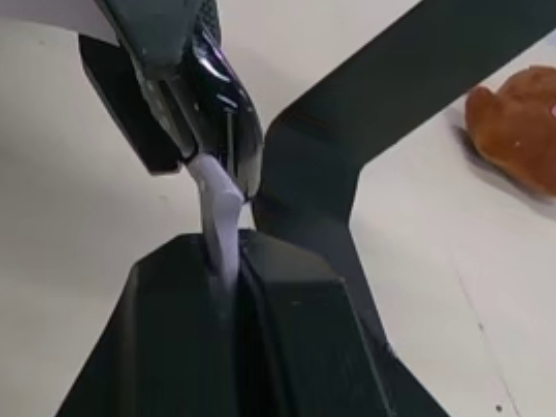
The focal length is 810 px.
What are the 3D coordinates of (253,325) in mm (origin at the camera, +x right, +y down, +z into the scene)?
(-2, 11, 75)

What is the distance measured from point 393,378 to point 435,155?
388 mm

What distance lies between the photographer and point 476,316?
0.377 m

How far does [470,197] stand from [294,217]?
6.93 inches

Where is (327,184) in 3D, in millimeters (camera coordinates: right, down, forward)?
(18, -9, 318)

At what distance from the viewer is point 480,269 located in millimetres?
409

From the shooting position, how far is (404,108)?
29.7 centimetres

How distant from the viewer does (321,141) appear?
0.311 m

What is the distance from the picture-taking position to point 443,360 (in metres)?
0.336

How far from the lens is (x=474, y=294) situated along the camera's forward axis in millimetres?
387

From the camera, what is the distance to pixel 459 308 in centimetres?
37.0

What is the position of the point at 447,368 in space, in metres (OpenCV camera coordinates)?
(0.065, 0.063, 0.334)

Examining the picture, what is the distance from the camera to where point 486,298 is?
39.7cm

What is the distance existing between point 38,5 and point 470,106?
40.2 centimetres

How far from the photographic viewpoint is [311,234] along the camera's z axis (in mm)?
312
